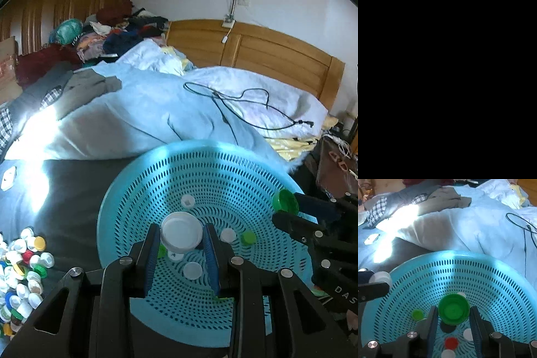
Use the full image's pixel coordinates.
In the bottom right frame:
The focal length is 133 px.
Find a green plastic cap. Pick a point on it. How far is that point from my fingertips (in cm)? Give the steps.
Where the fingertips would meet: at (452, 311), depth ~ 12.9 cm
Green plastic cap: at (453, 309), depth ~ 11.6 cm
Ahead = object depth - fingertip depth = 11.6 - 12.9 = -1.3 cm
Right of the fingertips ~ 0.1 cm
Down from the fingertips ~ -0.6 cm
Straight-line distance = sqrt(ahead**2 + right**2 + down**2) = sqrt((-1.3)**2 + 0.1**2 + (-0.6)**2) = 1.4 cm
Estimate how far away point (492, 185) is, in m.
1.055
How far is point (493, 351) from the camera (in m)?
0.067
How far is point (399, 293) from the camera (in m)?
0.306
